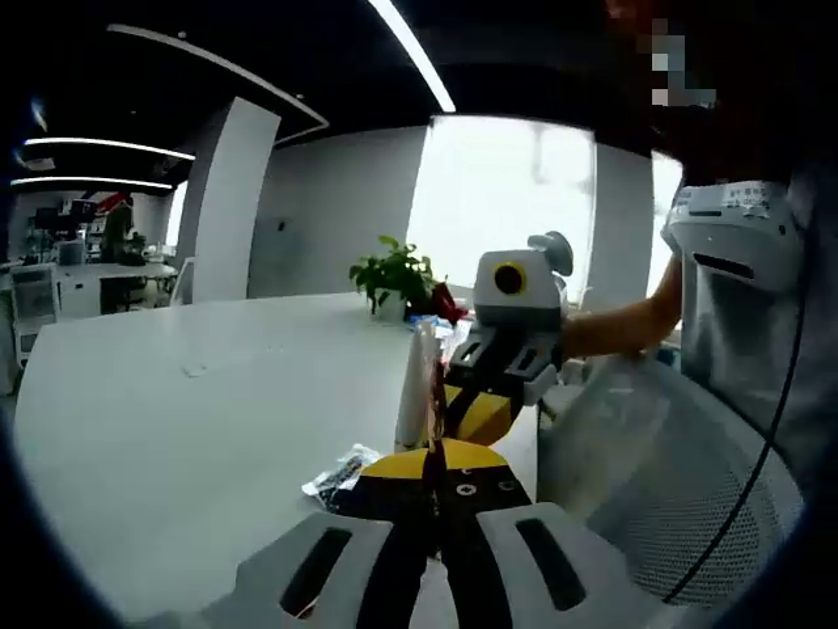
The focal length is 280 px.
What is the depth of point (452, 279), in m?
2.592
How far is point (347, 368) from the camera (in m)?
0.586
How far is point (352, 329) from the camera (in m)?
0.915
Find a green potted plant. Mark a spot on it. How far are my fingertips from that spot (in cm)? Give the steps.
Where the fingertips would meet: pixel (419, 421), depth ~ 12.4 cm
Green potted plant: pixel (397, 275), depth ~ 110.5 cm
Forward = object depth - fingertip depth = 110.5 - 12.4 = 98.1 cm
Right of the fingertips ~ -10.6 cm
Down from the fingertips ~ -20.4 cm
Straight-line distance = sqrt(forward**2 + right**2 + down**2) = sqrt(98.1**2 + (-10.6)**2 + (-20.4)**2) = 100.8 cm
